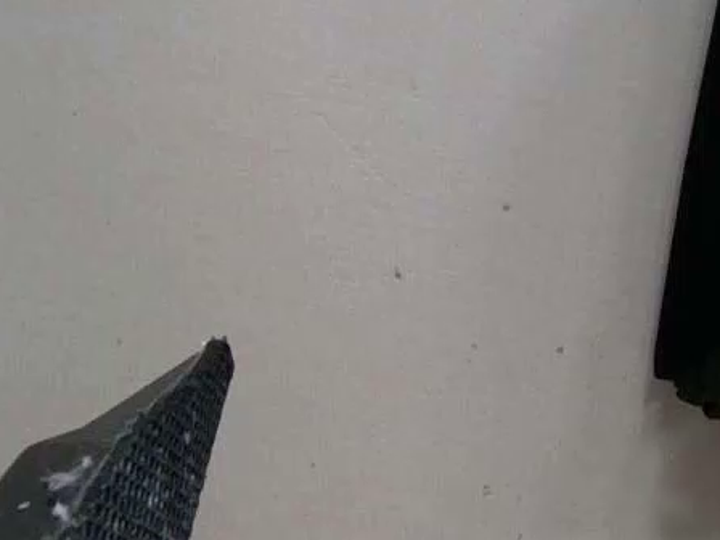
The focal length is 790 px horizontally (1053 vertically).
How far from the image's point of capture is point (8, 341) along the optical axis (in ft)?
1.643

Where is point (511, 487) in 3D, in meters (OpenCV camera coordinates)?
(0.098, 0.105, 0.493)

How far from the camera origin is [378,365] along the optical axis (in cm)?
49.0

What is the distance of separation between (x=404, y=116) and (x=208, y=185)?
12.0cm

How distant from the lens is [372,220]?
0.482m

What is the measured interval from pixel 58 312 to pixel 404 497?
224mm

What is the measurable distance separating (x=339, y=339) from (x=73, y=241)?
16.2 centimetres

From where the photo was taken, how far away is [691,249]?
1.462 feet

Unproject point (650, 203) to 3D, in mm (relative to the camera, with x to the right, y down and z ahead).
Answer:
(182, -31, 470)

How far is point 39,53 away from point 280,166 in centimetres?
14.3

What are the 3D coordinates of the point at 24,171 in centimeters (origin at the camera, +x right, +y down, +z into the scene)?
(-19.1, -4.2, 49.1)

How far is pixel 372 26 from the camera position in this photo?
47.2cm

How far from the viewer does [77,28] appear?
0.482m

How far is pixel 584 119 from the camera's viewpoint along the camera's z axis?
1.537ft

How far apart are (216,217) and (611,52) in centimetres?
25.0

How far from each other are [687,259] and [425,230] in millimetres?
159

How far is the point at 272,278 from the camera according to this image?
489mm

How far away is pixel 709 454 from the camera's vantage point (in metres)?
0.484
